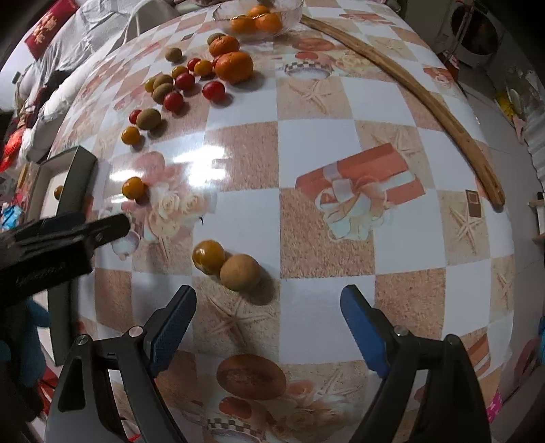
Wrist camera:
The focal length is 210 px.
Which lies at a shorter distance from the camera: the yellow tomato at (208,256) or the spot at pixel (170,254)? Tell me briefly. The yellow tomato at (208,256) is nearer.
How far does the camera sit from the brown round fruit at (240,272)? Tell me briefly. The camera is 12.2 centimeters from the brown round fruit at (240,272).
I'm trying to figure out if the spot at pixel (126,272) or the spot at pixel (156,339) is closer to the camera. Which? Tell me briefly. Looks like the spot at pixel (156,339).
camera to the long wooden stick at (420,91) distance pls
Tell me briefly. About 13.2 centimeters from the camera.
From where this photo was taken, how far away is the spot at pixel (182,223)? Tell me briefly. 15.6 centimeters.
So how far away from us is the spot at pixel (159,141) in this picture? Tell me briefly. 17.7 centimeters or so.
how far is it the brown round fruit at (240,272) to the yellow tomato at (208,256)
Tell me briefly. Just about 2.4 centimeters.
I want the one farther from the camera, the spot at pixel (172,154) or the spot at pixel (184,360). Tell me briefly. The spot at pixel (172,154) is further away.
